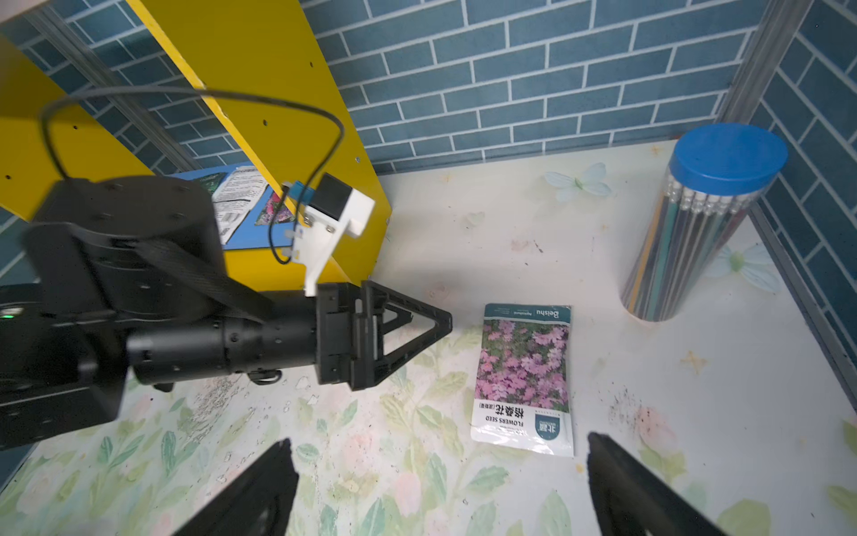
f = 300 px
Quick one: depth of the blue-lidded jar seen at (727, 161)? 23.4 centimeters.
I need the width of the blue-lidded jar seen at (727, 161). 6.6 centimeters.
